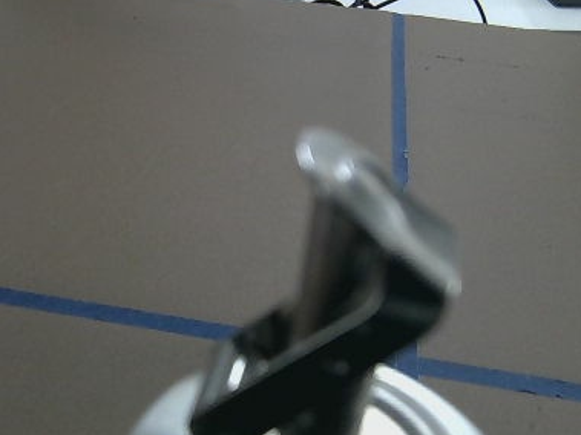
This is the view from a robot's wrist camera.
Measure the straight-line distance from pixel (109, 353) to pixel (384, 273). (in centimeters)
approximately 20.0 cm
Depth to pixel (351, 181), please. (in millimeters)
approximately 143 mm
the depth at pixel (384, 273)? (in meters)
approximately 0.137 m
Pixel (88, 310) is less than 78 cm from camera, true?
yes
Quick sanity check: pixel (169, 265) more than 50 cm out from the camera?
no
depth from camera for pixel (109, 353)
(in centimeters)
approximately 30.5 cm
